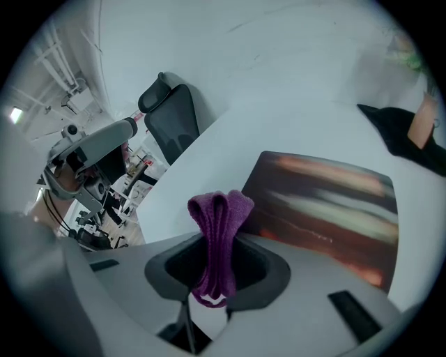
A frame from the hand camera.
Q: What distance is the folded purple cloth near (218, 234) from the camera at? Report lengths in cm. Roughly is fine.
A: 9 cm
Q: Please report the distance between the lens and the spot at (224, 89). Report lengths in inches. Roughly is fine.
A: 16 in
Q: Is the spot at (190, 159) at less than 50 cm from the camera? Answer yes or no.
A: yes
